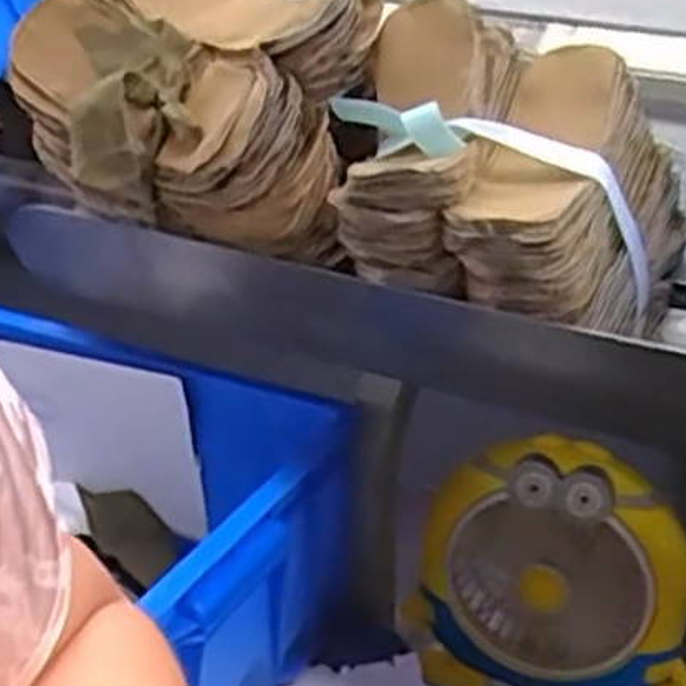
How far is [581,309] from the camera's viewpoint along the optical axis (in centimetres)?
59.7

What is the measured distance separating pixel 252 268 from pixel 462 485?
299 millimetres

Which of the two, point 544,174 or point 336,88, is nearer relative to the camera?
point 544,174

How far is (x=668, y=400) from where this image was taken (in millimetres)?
599

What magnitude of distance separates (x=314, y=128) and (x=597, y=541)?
42.1 centimetres

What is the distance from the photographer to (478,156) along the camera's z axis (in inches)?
24.82

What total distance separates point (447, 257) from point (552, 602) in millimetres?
380

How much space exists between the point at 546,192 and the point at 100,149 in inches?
10.51

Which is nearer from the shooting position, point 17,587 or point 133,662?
point 17,587

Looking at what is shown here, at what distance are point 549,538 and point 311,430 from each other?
0.756 ft

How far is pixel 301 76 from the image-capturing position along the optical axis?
643mm

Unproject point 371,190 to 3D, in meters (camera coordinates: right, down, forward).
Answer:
(0.016, -0.086, 0.599)

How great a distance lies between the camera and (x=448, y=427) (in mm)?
1123

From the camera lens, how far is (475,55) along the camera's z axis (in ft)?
2.15

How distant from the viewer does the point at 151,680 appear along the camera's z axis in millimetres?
345

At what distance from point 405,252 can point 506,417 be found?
0.49 metres

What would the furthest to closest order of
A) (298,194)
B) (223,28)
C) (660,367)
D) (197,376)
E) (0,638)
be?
(197,376), (223,28), (298,194), (660,367), (0,638)

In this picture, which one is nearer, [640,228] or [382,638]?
[640,228]

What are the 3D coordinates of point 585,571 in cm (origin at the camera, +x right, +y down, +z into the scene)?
(20.8, 19.6, 87.3)

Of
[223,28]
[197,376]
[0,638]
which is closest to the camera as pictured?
[0,638]

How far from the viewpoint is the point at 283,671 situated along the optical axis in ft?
2.57

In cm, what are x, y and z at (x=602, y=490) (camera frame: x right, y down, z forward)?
(20.9, 11.8, 82.3)

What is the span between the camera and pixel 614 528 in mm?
822
